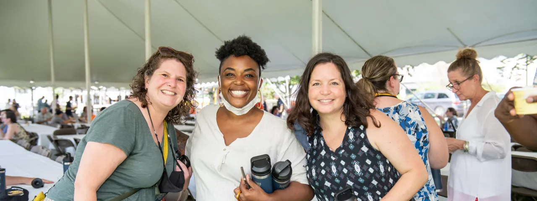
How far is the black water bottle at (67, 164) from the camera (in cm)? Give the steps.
Opposite edges: (72, 156), (63, 173)
True span: about 14.7 cm
Apparent span = sqrt((72 - 63)^2 + (173 - 156)^2) = 19 px
Focal length: about 330 px
Distance = focal length * true span / apparent span = 330 * 14.7 / 19 = 255.3 cm
